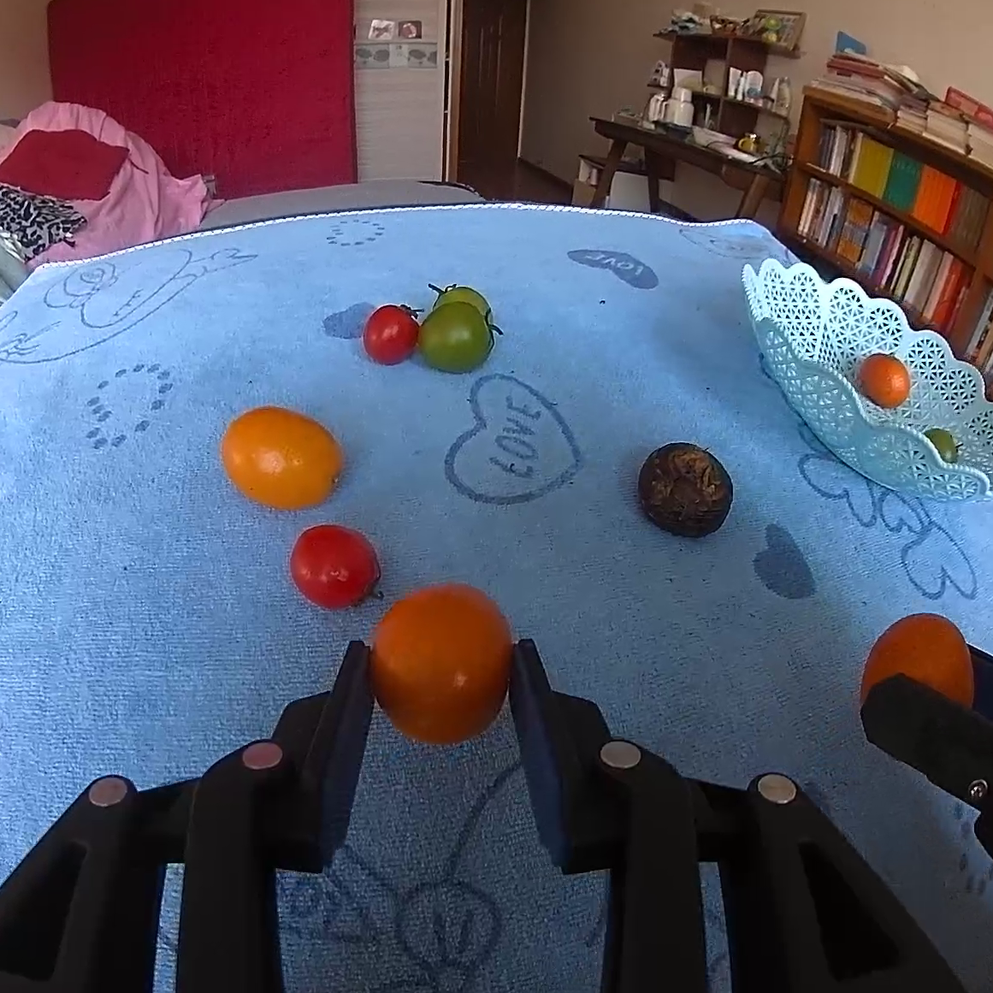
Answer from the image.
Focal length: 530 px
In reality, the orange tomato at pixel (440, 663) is 2.9 centimeters wide.
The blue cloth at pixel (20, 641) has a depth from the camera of 14.0 centimeters.
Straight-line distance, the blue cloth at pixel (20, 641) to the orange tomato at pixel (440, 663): 15.5 centimeters.
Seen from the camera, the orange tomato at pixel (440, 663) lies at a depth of 10.5 centimeters.
